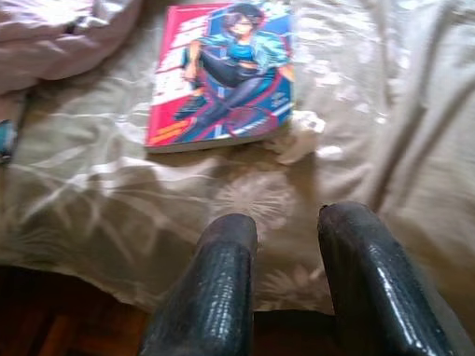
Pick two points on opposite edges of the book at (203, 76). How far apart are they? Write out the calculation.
True size ≈ 15.3 cm
Edge pixels: (155, 79), (292, 71)
Apparent size = √((292 - 155)² + (79 - 71)²) = 137 px
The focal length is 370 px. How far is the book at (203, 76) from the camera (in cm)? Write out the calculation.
Distance = focal length · true size / apparent size = 370 · 15.3 / 137 = 41.3 cm
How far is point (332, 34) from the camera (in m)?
0.44
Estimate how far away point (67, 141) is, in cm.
40.7
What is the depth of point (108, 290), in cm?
45.9
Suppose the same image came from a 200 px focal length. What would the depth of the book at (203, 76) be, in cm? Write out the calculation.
Distance = focal length · true size / apparent size = 200 · 15.3 / 137 = 22.3 cm
